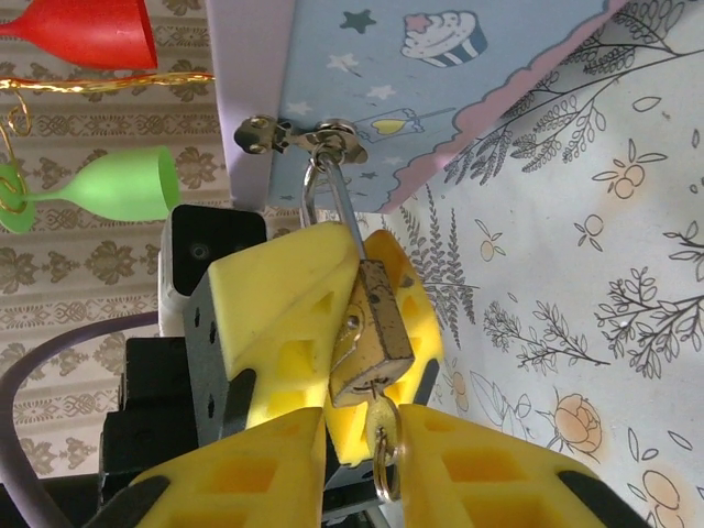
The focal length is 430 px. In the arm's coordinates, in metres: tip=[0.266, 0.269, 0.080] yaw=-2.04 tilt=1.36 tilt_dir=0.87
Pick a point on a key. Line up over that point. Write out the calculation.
Key: pixel (382, 422)
Spot straight below the gripper: (618, 387)
Offset right in the image: about -0.001 m
Offset up in the image: about 0.000 m
Image right, in the arm's axes = (cos(yaw), sin(yaw)) = (cos(-2.04), sin(-2.04)) = (-0.452, -0.892)
Image up, in the arm's axes = (-sin(yaw), cos(yaw)) = (0.892, -0.452)
Move = offset right * image right + offset up * image up = -0.001 * (-0.452, -0.892) + 0.000 * (0.892, -0.452) = (0.000, 0.001) m
Target = tip + move = (0.266, 0.269) + (0.000, 0.001) = (0.266, 0.270) m
Length of the move = sqrt(0.000^2 + 0.001^2) = 0.001 m
Lined up already (within 0.02 m)? 0.001 < 0.02, so yes
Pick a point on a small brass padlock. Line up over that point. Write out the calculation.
Small brass padlock: pixel (374, 331)
Spot straight below the gripper: (618, 387)
Offset right in the image: about -0.002 m
Offset up in the image: about 0.021 m
Image right, in the arm's axes = (cos(yaw), sin(yaw)) = (cos(-2.04), sin(-2.04)) = (-0.452, -0.892)
Image up, in the arm's axes = (-sin(yaw), cos(yaw)) = (0.892, -0.452)
Move = offset right * image right + offset up * image up = -0.002 * (-0.452, -0.892) + 0.021 * (0.892, -0.452) = (0.020, -0.008) m
Target = tip + move = (0.266, 0.269) + (0.020, -0.008) = (0.286, 0.261) m
Length of the move = sqrt(0.020^2 + (-0.008)^2) = 0.022 m
Lined up already (within 0.02 m)? 0.022 >= 0.02, so no
